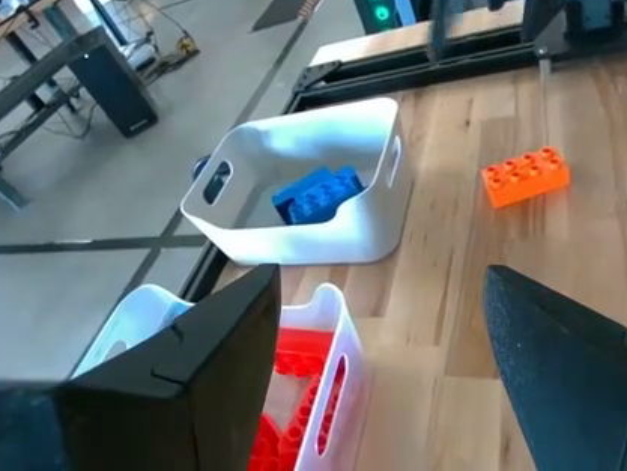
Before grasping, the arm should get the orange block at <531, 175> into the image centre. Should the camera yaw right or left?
right
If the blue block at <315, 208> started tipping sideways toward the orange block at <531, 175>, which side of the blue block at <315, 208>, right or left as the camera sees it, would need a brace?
right
